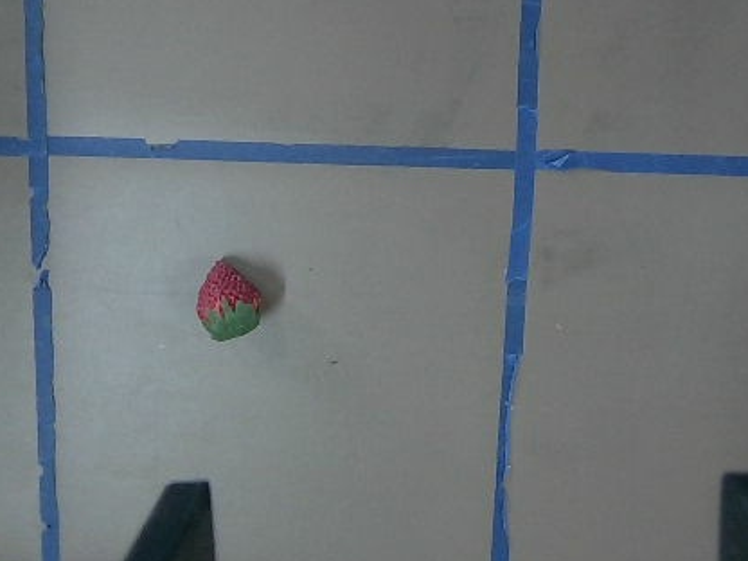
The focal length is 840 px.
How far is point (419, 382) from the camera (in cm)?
43.3
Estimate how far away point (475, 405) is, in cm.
43.5
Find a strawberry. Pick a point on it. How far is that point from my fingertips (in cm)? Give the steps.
Where the fingertips would meet: pixel (461, 497), depth ≈ 16.0 cm
Strawberry: pixel (225, 306), depth ≈ 39.8 cm
Ahead = object depth - fingertip depth = 39.8 - 16.0 = 23.8 cm
Right of the fingertips ≈ -9.4 cm
Down from the fingertips ≈ -0.5 cm
Straight-line distance = sqrt(ahead^2 + right^2 + down^2) = sqrt(23.8^2 + (-9.4)^2 + (-0.5)^2) = 25.6 cm
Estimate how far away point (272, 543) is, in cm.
44.8
